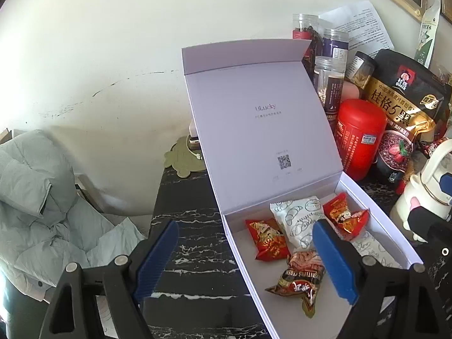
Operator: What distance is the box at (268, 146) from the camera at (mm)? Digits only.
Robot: 290
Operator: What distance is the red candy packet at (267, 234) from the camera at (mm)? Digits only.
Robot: 263
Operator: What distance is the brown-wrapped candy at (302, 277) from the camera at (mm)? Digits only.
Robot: 192
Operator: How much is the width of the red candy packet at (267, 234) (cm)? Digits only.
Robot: 4.4
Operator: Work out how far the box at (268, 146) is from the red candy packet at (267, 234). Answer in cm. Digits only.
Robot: 13.0
